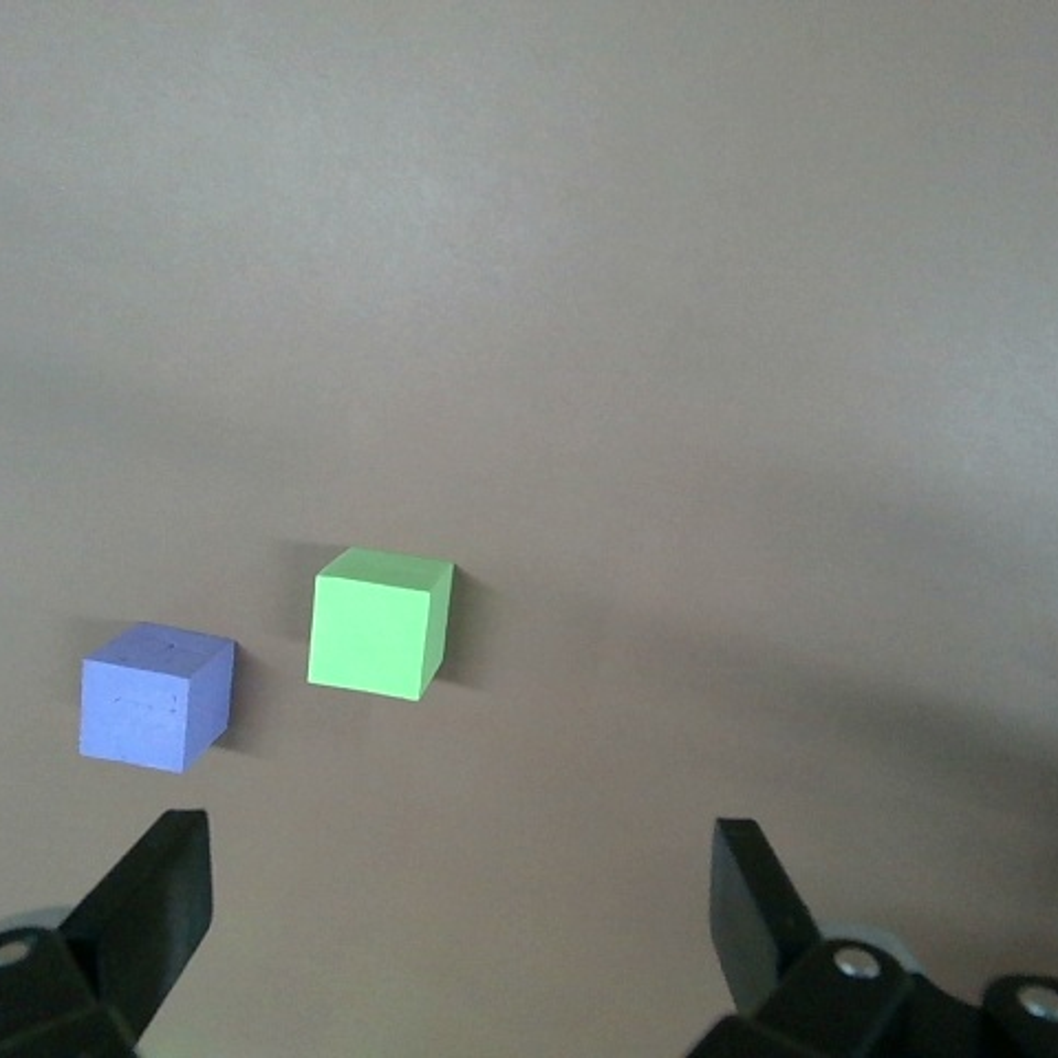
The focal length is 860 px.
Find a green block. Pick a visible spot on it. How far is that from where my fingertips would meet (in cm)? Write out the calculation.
Where the fingertips would meet: at (462, 861), depth: about 16.4 cm
Green block: at (380, 627), depth: about 43.7 cm
Forward = object depth - fingertip depth = 43.7 - 16.4 = 27.3 cm
Right of the fingertips: about -5.9 cm
Down from the fingertips: about -1.7 cm
Distance = sqrt(forward^2 + right^2 + down^2) = sqrt(27.3^2 + (-5.9)^2 + (-1.7)^2) = 28.0 cm
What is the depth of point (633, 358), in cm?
45.0
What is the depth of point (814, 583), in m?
0.467
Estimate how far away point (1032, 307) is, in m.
0.423
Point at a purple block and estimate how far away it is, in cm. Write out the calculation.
Location: (153, 699)
Edges: (81, 684), (231, 709)
Apparent size = sqrt((231 - 81)^2 + (709 - 684)^2) = 152 px
Physical size: about 8.6 cm
Depth = focal length * physical size / apparent size = 860 * 8.6 / 152 = 48.7 cm
